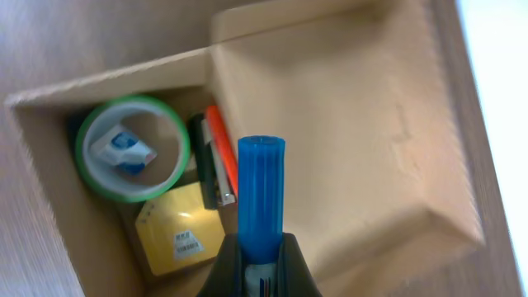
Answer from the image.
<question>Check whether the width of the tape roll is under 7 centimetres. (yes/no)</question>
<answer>No</answer>
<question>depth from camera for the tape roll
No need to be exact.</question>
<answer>23 centimetres</answer>
